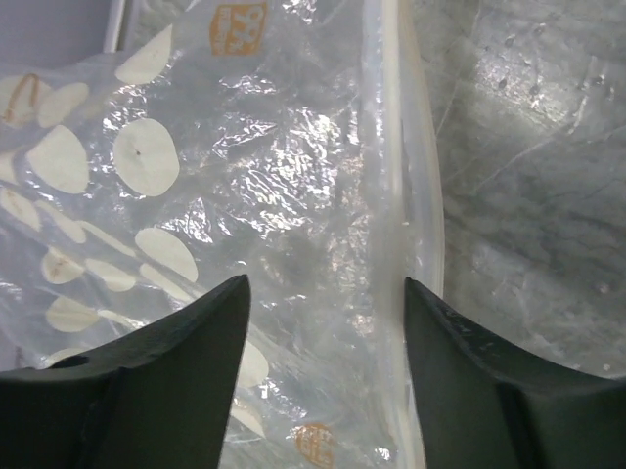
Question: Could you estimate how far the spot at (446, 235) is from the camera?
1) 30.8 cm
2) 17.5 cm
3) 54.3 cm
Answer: 2) 17.5 cm

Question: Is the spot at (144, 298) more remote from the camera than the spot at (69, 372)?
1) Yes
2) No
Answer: 1) Yes

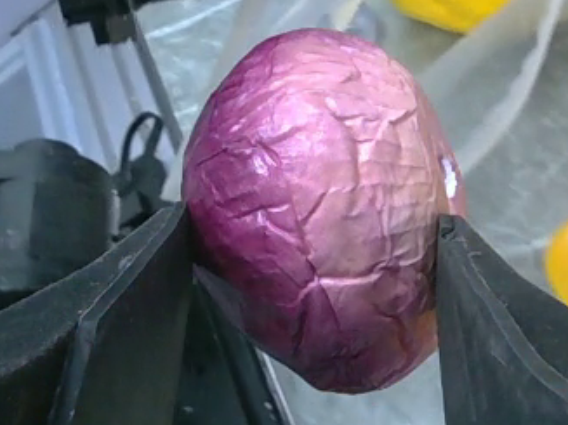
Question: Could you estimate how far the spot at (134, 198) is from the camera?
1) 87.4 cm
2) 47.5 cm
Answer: 2) 47.5 cm

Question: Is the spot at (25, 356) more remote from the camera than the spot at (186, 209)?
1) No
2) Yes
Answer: 1) No

